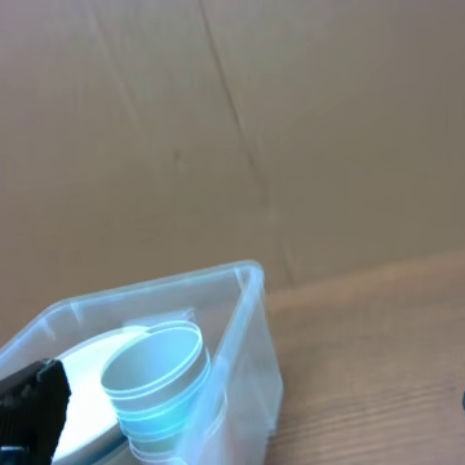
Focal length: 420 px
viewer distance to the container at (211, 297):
46 cm
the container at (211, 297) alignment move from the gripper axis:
left: 6 cm, then down: 19 cm
